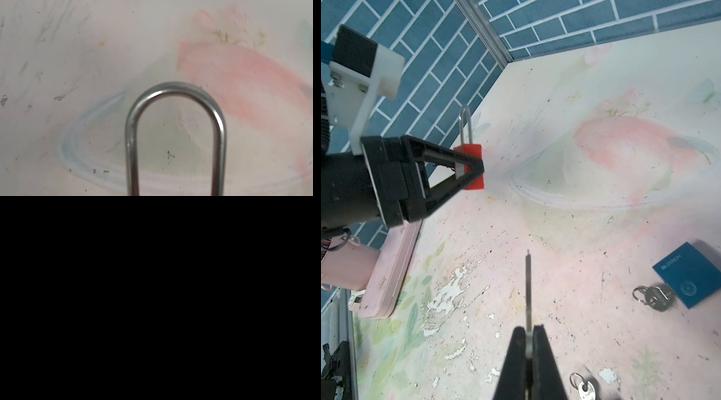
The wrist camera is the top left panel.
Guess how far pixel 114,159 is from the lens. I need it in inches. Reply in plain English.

In camera coordinates, pixel 114,159 has a depth of 8 inches.

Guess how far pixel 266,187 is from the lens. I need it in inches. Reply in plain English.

In camera coordinates, pixel 266,187 has a depth of 8 inches.

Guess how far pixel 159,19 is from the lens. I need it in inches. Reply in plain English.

In camera coordinates, pixel 159,19 has a depth of 10 inches.

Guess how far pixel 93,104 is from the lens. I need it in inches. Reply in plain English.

In camera coordinates, pixel 93,104 has a depth of 9 inches.

